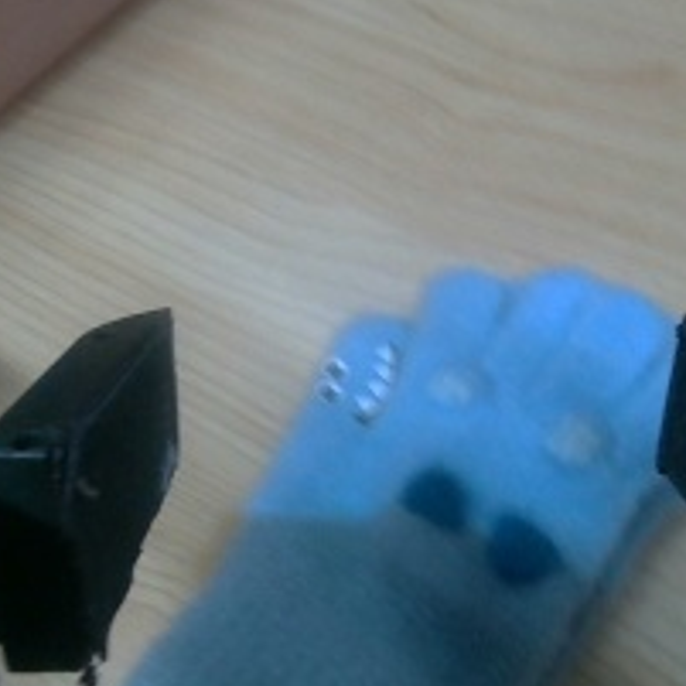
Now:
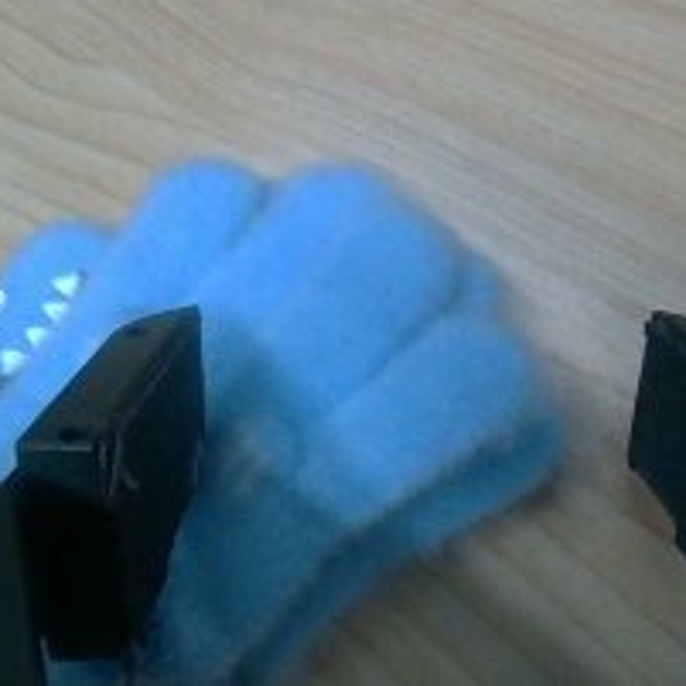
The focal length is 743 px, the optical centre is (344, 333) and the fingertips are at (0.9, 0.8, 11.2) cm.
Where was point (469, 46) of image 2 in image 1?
[609, 179]
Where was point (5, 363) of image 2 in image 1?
[364, 408]
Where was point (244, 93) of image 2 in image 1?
[453, 220]
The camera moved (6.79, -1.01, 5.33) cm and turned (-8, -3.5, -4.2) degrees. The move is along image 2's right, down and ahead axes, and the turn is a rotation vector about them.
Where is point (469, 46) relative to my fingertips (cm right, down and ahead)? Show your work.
Match in image 1: (609, 179)
Lens distortion: small
Without the rotation = (609, 179) rotated by (8, 3.5, 4.2) degrees = (688, 85)
Parallax in x = 688 - 469 = 219 px
Pixels from centre = 688 - 344 = 344 px
Depth = (focal length * move right - pixels from centre * move ahead) / parallax = (743 * 6.79 - 344 * 5.33) / 219 = (5044.97 - 1833.52) / 219 = 3211.45 / 219 = 14.7 cm
Right of the camera = (x - centre x) * depth / focal length = (469 - 344) * 14.7 / 743 = 2.5 cm
Down from the camera = (y - centre y) * depth / focal length = (46 - 333) * 14.7 / 743 = -5.7 cm
Offset = (right, down, depth) - fingertips = (2.5, -5.7, 14.7) - (0.9, 0.8, 11.2) = (1.6, -6.5, 3.5) cm
Between the fingers? no
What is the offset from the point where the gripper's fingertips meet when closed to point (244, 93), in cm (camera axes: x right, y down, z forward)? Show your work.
Match in image 1: (453, 220)
Lens distortion: small
Without the rotation = (453, 220) rotated by (8, 3.5, 4.2) degrees = (516, 119)
Parallax in x = 516 - 244 = 272 px
Pixels from centre = 516 - 344 = 172 px
Depth = (focal length * move right - pixels from centre * move ahead) / parallax = (743 * 6.79 - 172 * 5.33) / 272 = (5044.97 - 916.76) / 272 = 4128.21 / 272 = 15.2 cm
Right of the camera = (x - centre x) * depth / focal length = (244 - 344) * 15.2 / 743 = -2.0 cm
Down from the camera = (y - centre y) * depth / focal length = (93 - 333) * 15.2 / 743 = -4.9 cm
Offset = (right, down, depth) - fingertips = (-2.0, -4.9, 15.2) - (0.9, 0.8, 11.2) = (-2.9, -5.7, 4.0) cm
Between the fingers? no
